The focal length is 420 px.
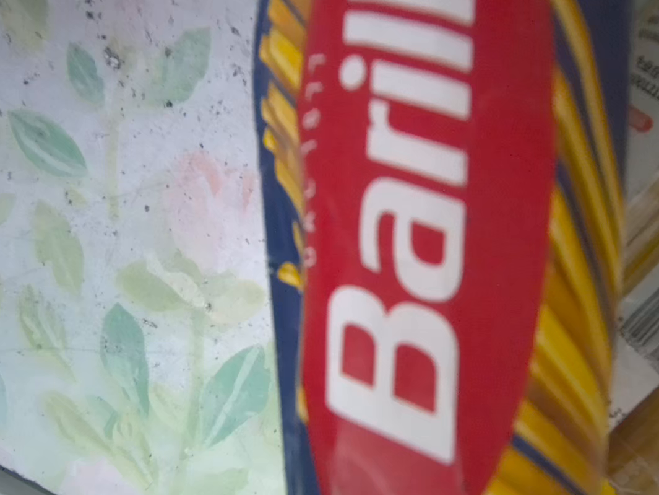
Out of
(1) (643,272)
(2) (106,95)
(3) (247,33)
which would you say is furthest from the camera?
(2) (106,95)

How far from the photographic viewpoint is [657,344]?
108 millimetres

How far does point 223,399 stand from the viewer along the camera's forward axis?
197 mm

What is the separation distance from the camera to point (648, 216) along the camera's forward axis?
0.110 meters

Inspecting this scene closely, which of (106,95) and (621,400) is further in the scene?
(106,95)

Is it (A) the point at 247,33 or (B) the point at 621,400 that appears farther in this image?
(A) the point at 247,33

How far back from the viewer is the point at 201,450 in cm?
20.3

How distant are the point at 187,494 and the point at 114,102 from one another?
0.165 meters

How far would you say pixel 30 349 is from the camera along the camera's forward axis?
0.226 metres

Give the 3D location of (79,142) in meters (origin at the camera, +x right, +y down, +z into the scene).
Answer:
(-0.099, -0.038, 0.208)

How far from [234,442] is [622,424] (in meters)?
0.166

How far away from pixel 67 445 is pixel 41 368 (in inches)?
1.46

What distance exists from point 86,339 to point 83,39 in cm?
11.7

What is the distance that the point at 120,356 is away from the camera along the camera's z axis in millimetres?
212

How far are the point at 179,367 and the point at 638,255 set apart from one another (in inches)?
7.47

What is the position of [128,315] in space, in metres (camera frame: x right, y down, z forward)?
(-0.087, 0.030, 0.208)

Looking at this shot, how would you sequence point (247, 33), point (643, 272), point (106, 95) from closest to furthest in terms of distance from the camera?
point (643, 272) → point (247, 33) → point (106, 95)

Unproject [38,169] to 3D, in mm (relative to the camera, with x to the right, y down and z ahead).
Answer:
(-119, -28, 215)

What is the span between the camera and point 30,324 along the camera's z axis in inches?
8.85

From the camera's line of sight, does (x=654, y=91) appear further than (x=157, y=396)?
No

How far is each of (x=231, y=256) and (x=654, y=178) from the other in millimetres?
159

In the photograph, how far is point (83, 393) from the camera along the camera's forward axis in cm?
22.0

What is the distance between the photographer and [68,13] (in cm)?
20.4
